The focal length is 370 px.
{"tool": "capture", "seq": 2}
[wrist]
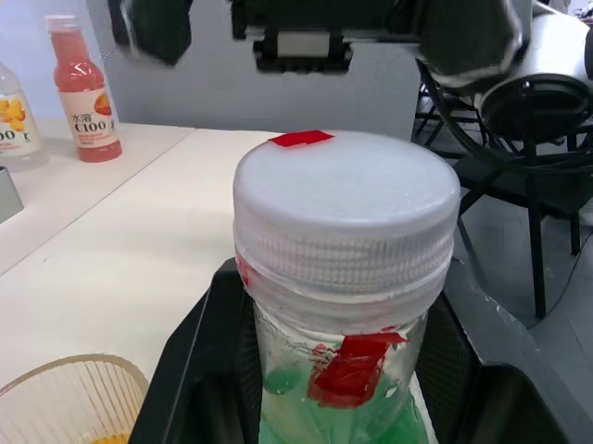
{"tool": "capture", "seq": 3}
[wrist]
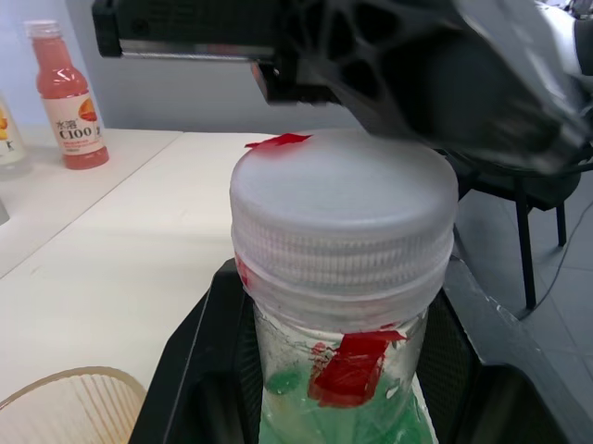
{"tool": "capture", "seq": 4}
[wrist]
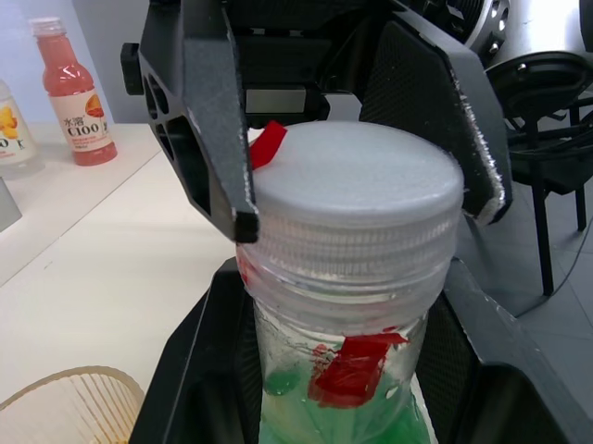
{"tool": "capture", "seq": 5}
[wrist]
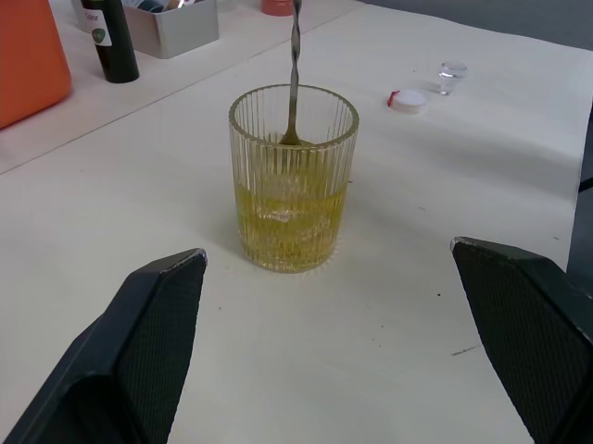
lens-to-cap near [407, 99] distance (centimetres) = 38.1
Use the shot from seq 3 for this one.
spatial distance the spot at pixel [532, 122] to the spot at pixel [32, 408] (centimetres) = 18.8
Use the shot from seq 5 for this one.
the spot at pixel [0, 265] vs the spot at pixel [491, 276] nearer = spot at pixel [491, 276]
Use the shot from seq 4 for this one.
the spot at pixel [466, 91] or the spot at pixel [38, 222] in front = spot at pixel [466, 91]
